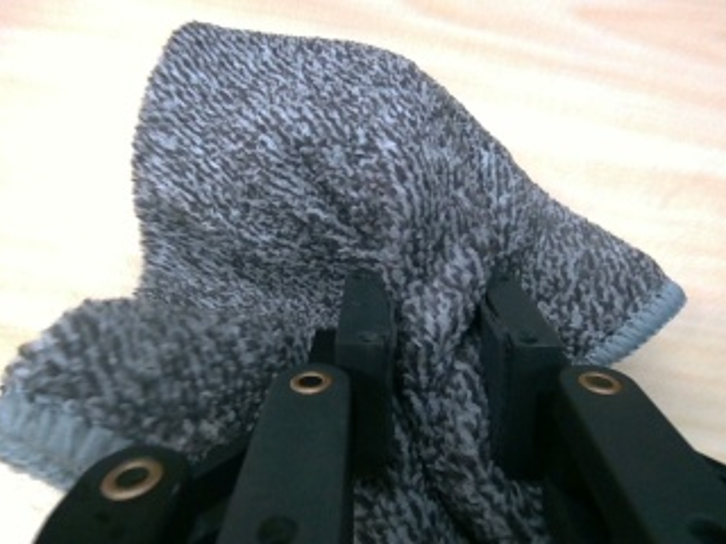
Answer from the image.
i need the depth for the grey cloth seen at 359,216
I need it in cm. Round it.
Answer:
10 centimetres from the camera.
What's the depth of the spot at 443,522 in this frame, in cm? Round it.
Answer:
About 9 centimetres from the camera.
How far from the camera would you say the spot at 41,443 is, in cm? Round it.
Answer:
9 centimetres.
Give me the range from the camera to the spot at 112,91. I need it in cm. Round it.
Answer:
It's 17 centimetres away.
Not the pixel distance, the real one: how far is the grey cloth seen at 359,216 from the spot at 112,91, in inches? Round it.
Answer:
About 4 inches apart.
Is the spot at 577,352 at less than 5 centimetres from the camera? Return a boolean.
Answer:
false
